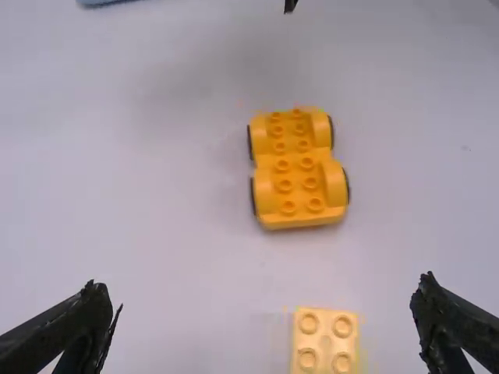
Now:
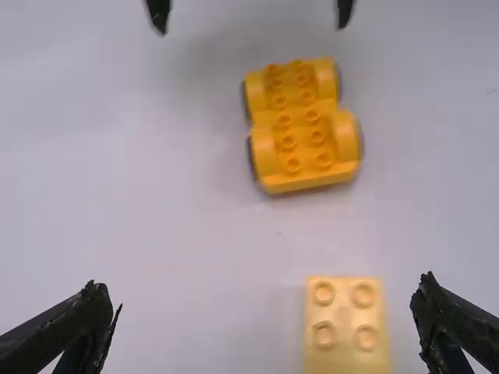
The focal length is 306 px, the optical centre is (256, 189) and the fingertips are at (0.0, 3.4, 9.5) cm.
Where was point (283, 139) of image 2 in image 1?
[281, 182]
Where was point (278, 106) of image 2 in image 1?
[278, 151]
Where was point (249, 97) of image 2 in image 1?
[253, 140]
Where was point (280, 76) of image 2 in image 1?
[281, 124]
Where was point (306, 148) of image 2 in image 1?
[300, 191]
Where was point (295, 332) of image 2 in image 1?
[280, 355]
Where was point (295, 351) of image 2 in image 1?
[279, 370]
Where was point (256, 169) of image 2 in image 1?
[256, 207]
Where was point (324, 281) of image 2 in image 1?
[310, 312]
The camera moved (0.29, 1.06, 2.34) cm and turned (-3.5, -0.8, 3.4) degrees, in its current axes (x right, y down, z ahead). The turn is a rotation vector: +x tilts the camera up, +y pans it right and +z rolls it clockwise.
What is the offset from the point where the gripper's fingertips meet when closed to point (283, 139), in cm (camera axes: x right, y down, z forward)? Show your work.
In image 1: (281, 182)
Lens distortion: small
Corrected for the turn = (281, 182) rotated by (3.5, 0.8, -3.4) degrees = (284, 162)
Parallax in y = 162 - 139 = 23 px
Pixels from centre = 162 - 189 = -27 px
Depth = (focal length * move down - pixels from centre * move ahead) / parallax = (306 * 1.06 - (-27) * 2.34) / 23 = (324.36 - (-63.18)) / 23 = 387.54 / 23 = 16.8 cm
Right of the camera = (x - centre x) * depth / focal length = (283 - 256) * 16.8 / 306 = 1.5 cm
Down from the camera = (y - centre y) * depth / focal length = (139 - 189) * 16.8 / 306 = -2.7 cm
From the fingertips = (right, down, depth) - fingertips = (1.5, -2.7, 16.8) - (0.0, 3.4, 9.5) = (1.5, -6.1, 7.3) cm
Would the fingertips close on that exact spot? no
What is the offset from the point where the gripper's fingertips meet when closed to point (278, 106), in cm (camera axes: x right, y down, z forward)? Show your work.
In image 1: (278, 151)
Lens distortion: small
Corrected for the turn = (278, 151) rotated by (3.5, 0.8, -3.4) degrees = (280, 130)
Parallax in y = 130 - 106 = 24 px
Pixels from centre = 130 - 189 = -59 px
Depth = (focal length * move down - pixels from centre * move ahead) / parallax = (306 * 1.06 - (-59) * 2.34) / 24 = (324.36 - (-138.06)) / 24 = 462.42 / 24 = 19.3 cm
Right of the camera = (x - centre x) * depth / focal length = (278 - 256) * 19.3 / 306 = 1.4 cm
Down from the camera = (y - centre y) * depth / focal length = (106 - 189) * 19.3 / 306 = -5.2 cm
From the fingertips = (right, down, depth) - fingertips = (1.4, -5.2, 19.3) - (0.0, 3.4, 9.5) = (1.4, -8.6, 9.8) cm
Would the fingertips close on that exact spot? no
